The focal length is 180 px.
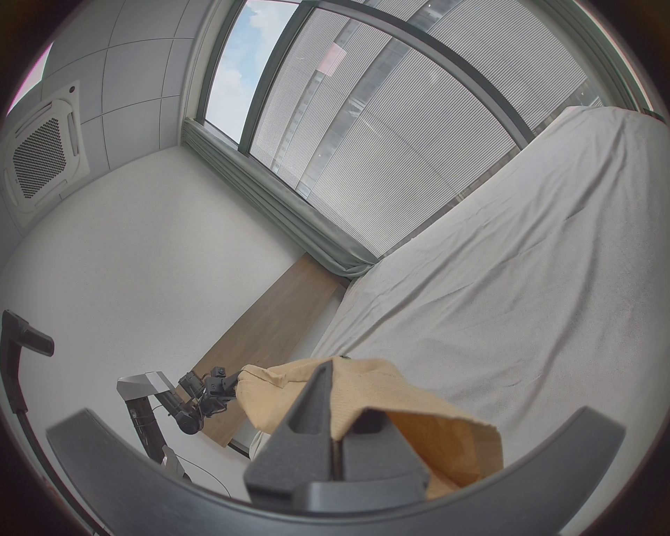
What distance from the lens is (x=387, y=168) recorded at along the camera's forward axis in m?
1.088

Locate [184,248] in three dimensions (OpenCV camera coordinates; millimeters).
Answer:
(-1084, -140, 1061)

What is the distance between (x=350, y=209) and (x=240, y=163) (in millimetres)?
1031

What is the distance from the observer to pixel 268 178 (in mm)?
1339

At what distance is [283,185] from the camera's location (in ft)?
4.895

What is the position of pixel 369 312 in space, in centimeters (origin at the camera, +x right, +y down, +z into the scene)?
(16.6, 21.3, 85.7)

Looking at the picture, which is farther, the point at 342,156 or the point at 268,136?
the point at 268,136

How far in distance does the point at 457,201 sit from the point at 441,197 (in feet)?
0.347

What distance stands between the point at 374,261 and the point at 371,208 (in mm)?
422

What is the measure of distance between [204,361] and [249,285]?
1.897 ft

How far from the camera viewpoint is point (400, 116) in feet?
2.817

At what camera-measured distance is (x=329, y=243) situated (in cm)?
142.6

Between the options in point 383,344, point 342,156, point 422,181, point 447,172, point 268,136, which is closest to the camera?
point 383,344

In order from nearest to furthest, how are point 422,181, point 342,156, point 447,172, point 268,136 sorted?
point 447,172 < point 422,181 < point 342,156 < point 268,136

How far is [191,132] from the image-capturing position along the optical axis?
1.291 meters

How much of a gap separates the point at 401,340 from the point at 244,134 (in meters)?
1.940

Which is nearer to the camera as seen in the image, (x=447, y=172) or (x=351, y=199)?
(x=447, y=172)

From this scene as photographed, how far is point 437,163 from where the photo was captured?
92.6cm

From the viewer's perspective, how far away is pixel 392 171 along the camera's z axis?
1.086 metres

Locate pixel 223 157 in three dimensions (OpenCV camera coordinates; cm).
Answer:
(-101.9, -101.8, 133.3)

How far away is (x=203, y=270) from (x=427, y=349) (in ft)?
4.366

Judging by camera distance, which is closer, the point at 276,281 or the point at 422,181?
the point at 422,181

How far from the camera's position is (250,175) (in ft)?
4.390
